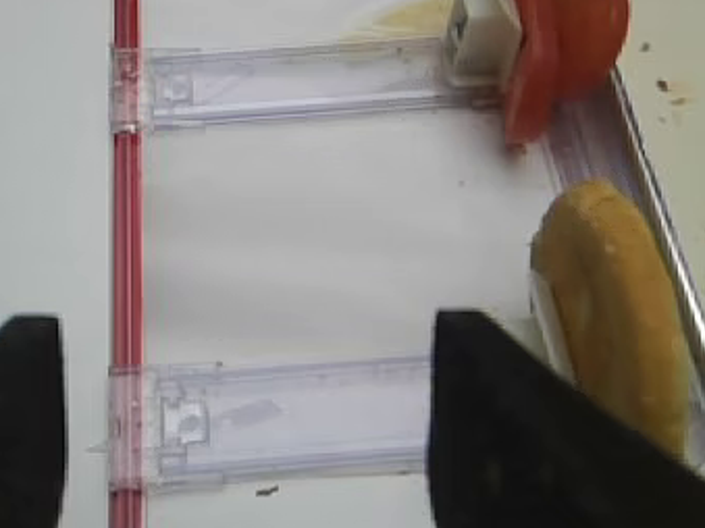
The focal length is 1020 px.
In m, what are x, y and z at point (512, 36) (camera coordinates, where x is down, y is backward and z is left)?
(-0.081, -0.365, -0.057)

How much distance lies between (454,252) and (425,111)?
62mm

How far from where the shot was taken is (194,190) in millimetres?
377

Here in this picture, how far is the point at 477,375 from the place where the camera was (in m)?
0.103

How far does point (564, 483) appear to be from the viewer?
0.084 m

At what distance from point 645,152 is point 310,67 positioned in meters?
0.131

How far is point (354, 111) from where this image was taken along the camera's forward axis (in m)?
0.398

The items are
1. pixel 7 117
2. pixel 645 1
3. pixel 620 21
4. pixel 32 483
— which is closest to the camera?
pixel 32 483

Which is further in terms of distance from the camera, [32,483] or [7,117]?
[7,117]

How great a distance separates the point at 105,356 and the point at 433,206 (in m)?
0.130

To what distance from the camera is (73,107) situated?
0.391m

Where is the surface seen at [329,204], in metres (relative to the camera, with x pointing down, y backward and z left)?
(-0.022, -0.378, 0.008)

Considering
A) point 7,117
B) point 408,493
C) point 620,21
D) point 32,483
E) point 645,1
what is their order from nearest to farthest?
point 32,483, point 408,493, point 620,21, point 7,117, point 645,1

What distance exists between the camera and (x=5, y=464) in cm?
9.5

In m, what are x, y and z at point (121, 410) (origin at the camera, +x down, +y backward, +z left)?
(0.048, -0.338, 0.076)

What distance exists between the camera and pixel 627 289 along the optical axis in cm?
26.3

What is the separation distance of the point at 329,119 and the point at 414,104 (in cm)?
3.4

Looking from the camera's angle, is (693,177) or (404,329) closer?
(404,329)

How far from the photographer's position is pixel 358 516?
329mm

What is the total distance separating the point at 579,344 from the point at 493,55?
133mm

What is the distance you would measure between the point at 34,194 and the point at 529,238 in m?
0.183

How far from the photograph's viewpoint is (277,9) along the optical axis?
1.376 ft

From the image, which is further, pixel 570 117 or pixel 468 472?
pixel 570 117
